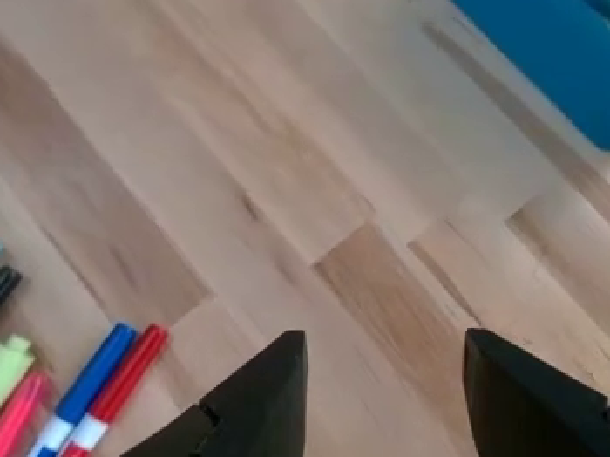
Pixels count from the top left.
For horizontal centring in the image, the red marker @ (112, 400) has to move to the right.
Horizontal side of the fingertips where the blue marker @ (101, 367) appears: left
